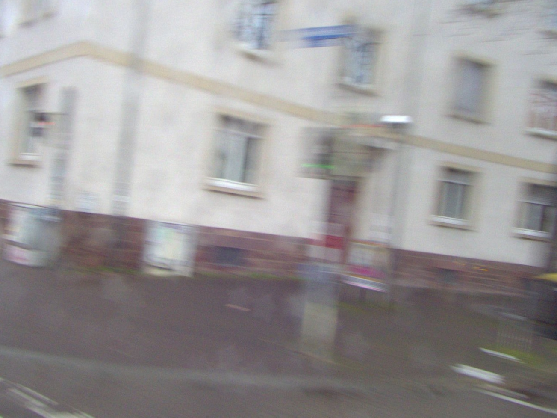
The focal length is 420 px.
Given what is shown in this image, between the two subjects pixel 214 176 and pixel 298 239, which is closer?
pixel 214 176

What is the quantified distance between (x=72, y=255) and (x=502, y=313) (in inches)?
354

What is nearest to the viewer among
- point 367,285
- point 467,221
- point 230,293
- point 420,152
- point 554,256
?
point 230,293

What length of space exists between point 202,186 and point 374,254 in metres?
3.86

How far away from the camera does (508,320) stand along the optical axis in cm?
877

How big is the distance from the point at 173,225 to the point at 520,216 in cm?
1059

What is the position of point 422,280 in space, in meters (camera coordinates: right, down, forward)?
(4.05, 1.96, 12.06)

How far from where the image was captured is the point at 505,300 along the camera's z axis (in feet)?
39.5

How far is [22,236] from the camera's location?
7781mm

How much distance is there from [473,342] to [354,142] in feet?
13.3

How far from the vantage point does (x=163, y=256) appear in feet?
27.3

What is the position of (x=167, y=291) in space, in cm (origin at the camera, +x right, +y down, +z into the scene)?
(-195, 138, 723)

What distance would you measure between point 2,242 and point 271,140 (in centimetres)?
650

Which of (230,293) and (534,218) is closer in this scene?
(230,293)

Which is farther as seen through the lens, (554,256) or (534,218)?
(534,218)

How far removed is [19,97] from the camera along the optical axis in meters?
9.27

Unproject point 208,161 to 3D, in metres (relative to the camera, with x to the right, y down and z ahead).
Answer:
(-1.53, -1.00, 9.18)

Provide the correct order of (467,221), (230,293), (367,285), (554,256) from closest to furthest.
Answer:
1. (230,293)
2. (367,285)
3. (554,256)
4. (467,221)

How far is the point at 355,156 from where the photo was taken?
508 centimetres

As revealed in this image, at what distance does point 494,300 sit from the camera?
11.6m

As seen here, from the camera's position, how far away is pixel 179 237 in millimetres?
8508

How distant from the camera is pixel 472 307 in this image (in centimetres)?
959

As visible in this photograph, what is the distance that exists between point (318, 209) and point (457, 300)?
158 inches
